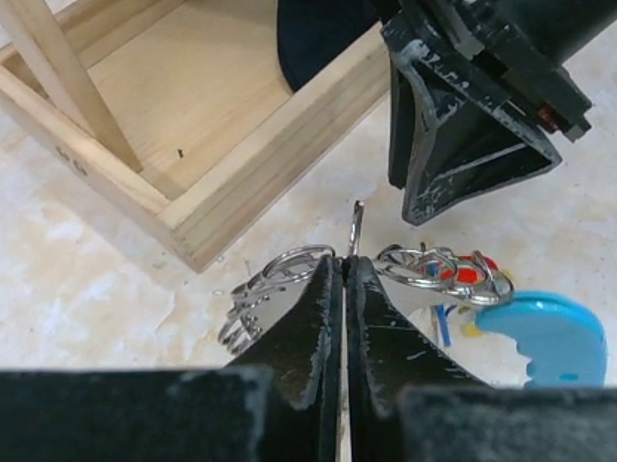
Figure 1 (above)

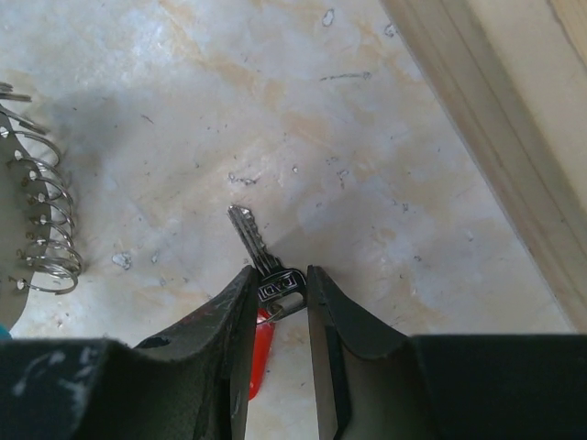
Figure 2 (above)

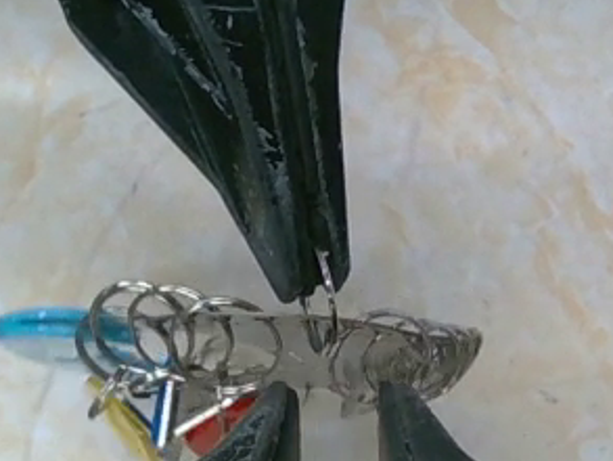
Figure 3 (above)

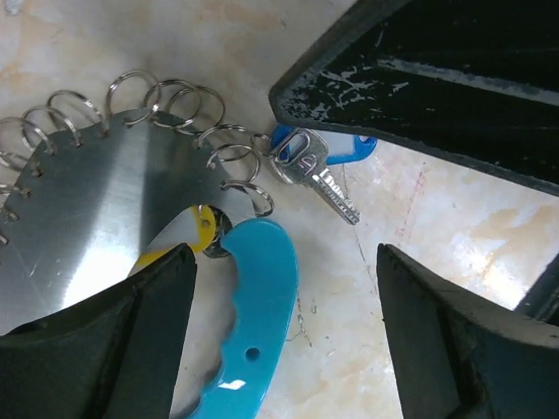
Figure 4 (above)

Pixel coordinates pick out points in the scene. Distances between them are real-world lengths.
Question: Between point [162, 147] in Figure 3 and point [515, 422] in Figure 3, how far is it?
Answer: About 18.9cm.

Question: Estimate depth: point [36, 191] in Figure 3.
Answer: Around 34.7cm.

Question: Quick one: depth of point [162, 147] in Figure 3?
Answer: Somewhere near 36.0cm.

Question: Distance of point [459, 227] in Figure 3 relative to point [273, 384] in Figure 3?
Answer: They're about 22.6cm apart.

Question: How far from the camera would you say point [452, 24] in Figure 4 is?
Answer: It's 7.1cm away.

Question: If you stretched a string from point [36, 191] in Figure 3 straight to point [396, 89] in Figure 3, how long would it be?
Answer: Close to 16.4cm.

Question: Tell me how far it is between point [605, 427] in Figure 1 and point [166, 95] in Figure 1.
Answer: Close to 45.2cm.

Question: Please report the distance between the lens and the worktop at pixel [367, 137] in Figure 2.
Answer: Roughly 14.0cm.

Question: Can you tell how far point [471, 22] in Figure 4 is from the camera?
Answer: That's 7.0cm.

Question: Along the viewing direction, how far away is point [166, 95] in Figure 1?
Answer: Estimated at 45.0cm.

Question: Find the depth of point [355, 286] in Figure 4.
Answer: It's about 18.8cm away.

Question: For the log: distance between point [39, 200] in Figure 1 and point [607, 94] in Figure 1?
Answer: About 40.9cm.

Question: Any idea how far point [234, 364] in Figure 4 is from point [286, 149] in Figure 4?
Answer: 9.6cm or so.

